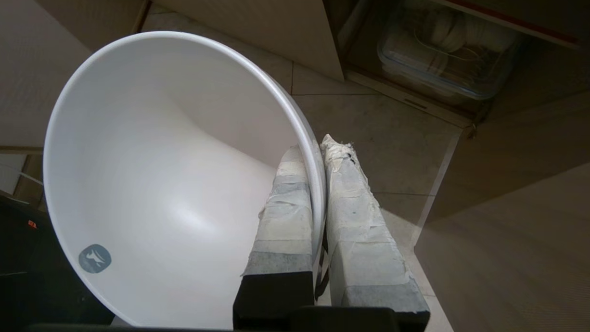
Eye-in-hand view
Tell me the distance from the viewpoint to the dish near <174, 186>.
Estimated at 17.0 centimetres.
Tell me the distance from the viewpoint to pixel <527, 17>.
Estimated at 53.2 centimetres.
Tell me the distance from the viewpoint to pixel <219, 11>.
Estimated at 84.9 centimetres.
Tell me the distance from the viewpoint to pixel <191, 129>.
Estimated at 16.5 centimetres.
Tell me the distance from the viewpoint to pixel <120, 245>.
Estimated at 15.2 centimetres.
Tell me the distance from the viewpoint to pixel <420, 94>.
Estimated at 93.3 centimetres.
